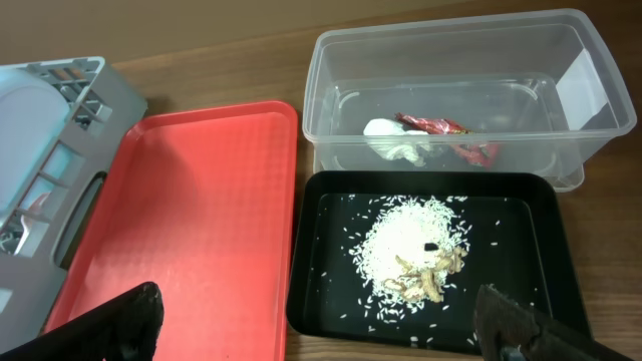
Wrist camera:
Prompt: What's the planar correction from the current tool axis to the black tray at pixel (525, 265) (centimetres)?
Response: right by 21.7, down by 15.2

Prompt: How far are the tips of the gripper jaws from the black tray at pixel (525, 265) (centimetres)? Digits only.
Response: 33.2

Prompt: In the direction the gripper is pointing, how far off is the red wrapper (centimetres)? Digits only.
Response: 25.2

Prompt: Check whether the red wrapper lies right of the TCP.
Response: yep

